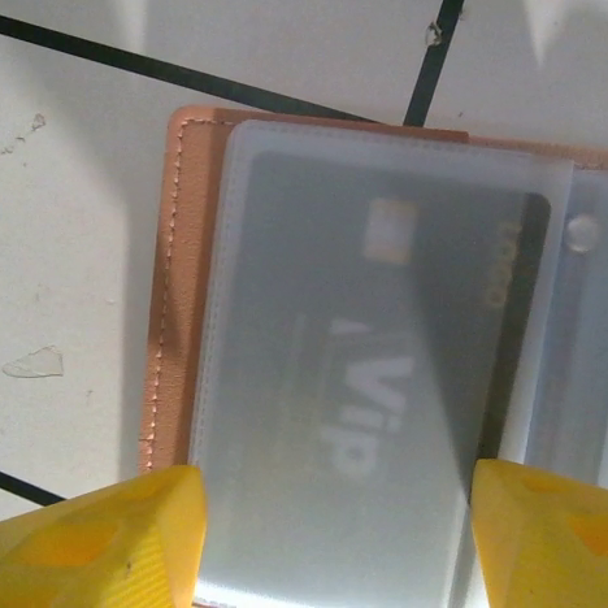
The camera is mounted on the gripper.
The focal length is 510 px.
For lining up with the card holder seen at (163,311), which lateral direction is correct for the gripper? left
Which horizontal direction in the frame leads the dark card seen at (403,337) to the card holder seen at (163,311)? left
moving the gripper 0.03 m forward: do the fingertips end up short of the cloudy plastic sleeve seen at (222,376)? No
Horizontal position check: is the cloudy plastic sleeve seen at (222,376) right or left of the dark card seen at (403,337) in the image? left
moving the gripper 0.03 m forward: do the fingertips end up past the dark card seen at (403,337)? Yes
